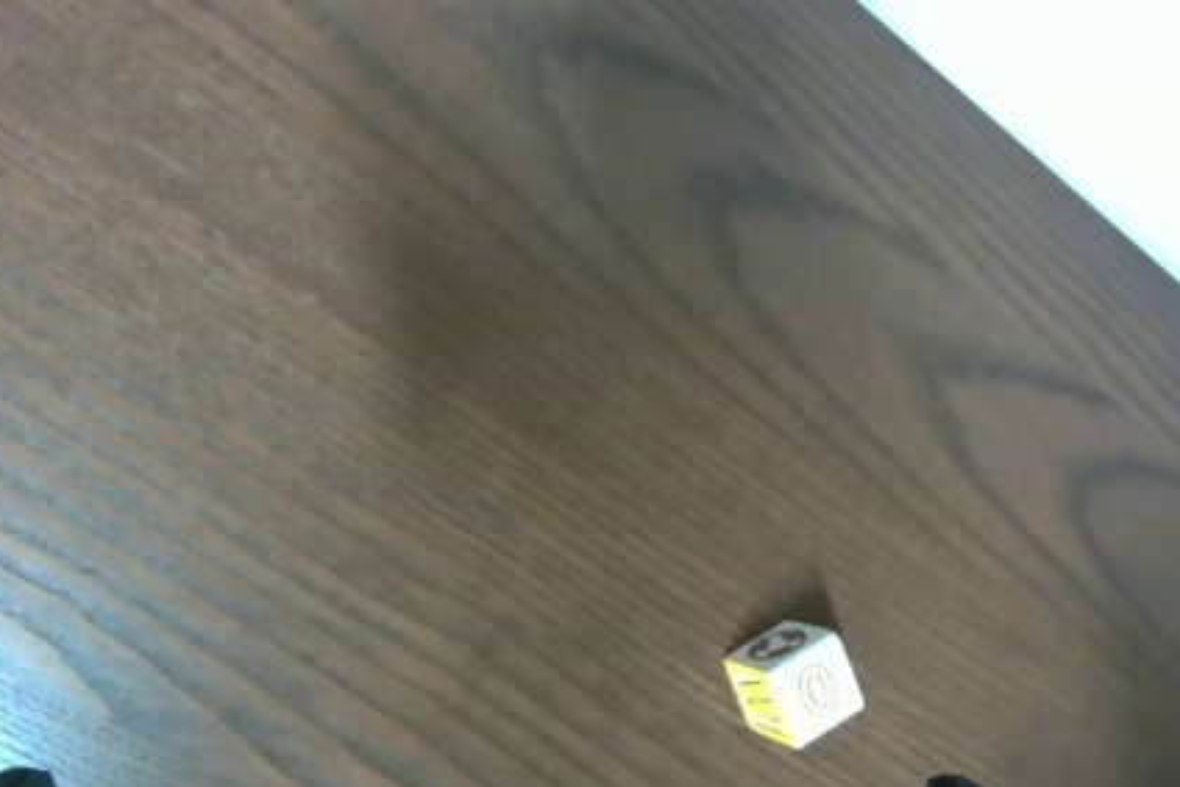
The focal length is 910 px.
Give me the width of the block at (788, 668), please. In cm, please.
I'd put it at 4.2 centimetres.
